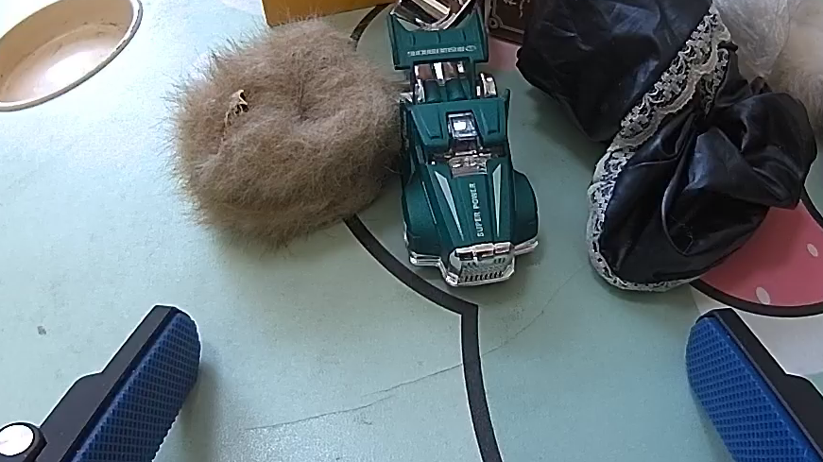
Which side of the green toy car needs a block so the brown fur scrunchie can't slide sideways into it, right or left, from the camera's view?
Left
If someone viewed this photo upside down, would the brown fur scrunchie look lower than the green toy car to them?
Yes
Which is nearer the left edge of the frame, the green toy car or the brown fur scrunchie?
The brown fur scrunchie
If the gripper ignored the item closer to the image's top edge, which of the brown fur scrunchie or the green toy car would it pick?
The green toy car
